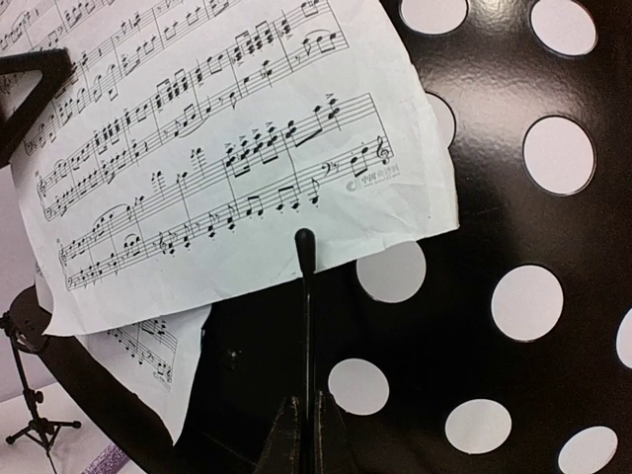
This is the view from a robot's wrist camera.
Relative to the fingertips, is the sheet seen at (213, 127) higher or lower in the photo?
higher
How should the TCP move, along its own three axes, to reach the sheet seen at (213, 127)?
left: 1.3 inches; up: 2.9 inches; forward: 2.3 inches
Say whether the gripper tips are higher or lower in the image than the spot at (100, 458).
higher
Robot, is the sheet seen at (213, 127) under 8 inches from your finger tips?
yes
